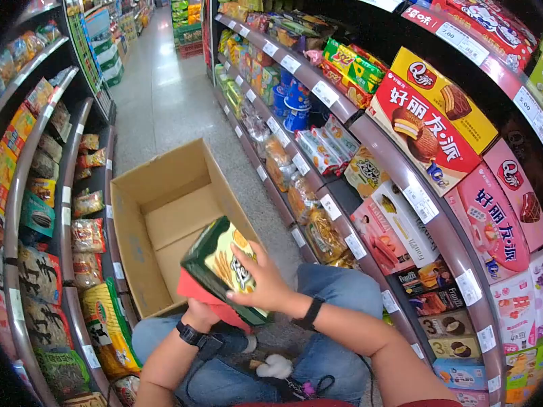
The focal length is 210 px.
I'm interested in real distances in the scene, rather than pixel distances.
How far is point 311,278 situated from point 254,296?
404mm

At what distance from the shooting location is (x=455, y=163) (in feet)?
0.813

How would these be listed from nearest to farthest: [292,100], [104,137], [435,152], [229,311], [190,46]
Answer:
1. [435,152]
2. [229,311]
3. [292,100]
4. [104,137]
5. [190,46]

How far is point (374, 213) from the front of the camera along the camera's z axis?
495 mm

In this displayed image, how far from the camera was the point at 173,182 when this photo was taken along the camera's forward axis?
883mm

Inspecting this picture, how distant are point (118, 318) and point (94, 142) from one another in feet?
3.802

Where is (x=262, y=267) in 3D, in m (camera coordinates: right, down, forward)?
(-0.018, 0.125, 0.394)

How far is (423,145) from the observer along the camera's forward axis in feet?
0.970

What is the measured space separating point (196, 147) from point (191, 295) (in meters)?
0.621

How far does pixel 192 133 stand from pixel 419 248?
4.391 feet

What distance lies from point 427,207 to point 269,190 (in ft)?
2.719

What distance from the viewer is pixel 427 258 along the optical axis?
351 millimetres

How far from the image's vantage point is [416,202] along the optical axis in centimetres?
32.2

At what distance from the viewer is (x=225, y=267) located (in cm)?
35.6

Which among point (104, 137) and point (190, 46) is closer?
point (104, 137)

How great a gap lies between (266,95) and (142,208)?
779 millimetres

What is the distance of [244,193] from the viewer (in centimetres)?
107.8

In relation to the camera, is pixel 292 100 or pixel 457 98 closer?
pixel 457 98

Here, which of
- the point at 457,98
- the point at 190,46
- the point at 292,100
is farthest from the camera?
the point at 190,46

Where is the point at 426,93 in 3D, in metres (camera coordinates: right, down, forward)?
(0.263, -0.186, 0.245)

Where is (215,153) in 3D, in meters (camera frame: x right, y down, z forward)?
(-0.339, -0.301, 1.209)

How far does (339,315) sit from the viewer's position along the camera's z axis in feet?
1.039

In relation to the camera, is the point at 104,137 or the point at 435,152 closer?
the point at 435,152
